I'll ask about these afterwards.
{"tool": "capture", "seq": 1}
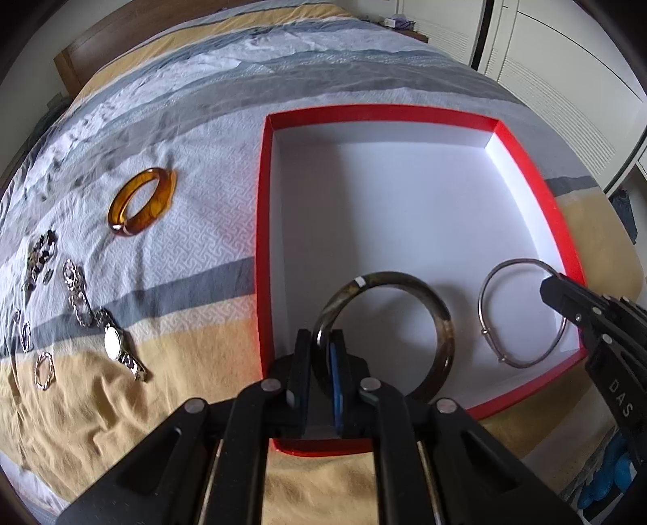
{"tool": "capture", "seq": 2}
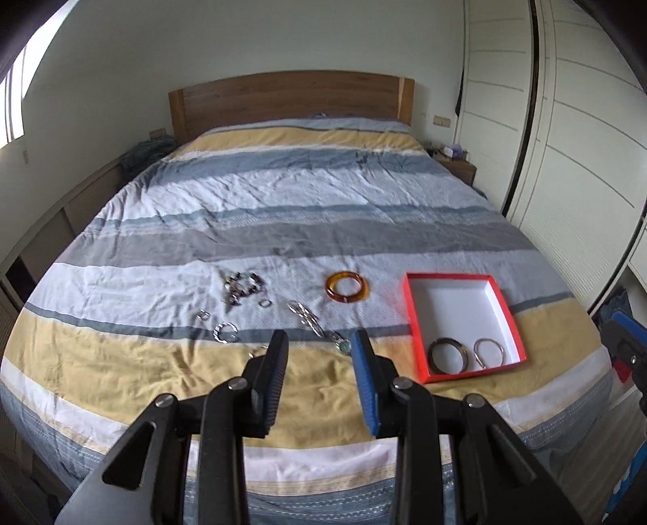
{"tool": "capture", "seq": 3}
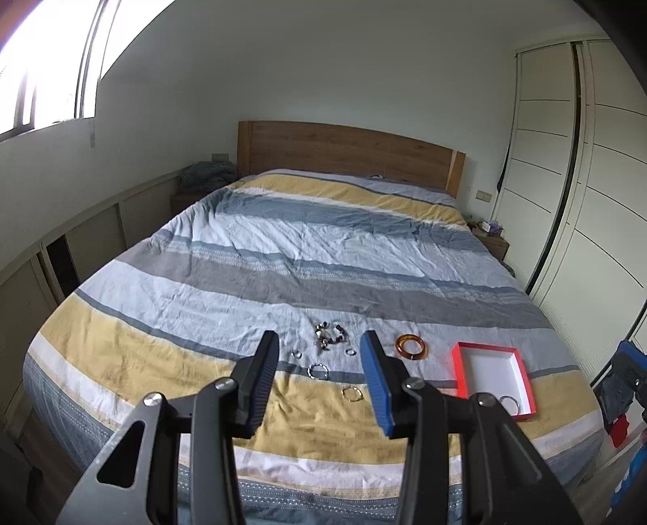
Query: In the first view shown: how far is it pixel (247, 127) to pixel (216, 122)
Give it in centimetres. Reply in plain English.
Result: roughly 4.9 centimeters
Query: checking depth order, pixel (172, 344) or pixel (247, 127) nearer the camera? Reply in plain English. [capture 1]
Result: Should be pixel (172, 344).
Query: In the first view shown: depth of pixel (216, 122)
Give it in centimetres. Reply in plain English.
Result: Somewhere near 21.7 centimeters.
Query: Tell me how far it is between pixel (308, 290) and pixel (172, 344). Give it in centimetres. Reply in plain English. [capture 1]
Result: Approximately 9.1 centimeters.
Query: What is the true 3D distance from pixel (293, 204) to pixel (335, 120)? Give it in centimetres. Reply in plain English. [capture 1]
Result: Best guess: 7.6 centimeters.
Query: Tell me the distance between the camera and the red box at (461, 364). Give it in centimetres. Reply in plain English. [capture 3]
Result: 45.8 centimeters, roughly.
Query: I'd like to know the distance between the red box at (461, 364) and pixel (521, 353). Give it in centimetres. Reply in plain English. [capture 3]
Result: My estimate is 28.1 centimeters.
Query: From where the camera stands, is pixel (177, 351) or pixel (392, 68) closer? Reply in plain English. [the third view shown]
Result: pixel (177, 351)
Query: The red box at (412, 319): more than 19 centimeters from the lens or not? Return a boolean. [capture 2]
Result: true
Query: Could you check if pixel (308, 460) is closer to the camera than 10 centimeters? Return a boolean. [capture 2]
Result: false
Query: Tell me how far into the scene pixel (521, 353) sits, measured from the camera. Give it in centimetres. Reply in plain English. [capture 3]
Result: 51.5 centimeters from the camera.
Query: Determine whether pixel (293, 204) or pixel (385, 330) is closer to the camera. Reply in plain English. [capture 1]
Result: Pixel (385, 330) is the nearer one.
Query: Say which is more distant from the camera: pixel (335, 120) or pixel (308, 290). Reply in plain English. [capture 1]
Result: It's pixel (335, 120).
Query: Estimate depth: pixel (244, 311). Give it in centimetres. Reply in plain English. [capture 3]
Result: Close to 58.2 centimeters.
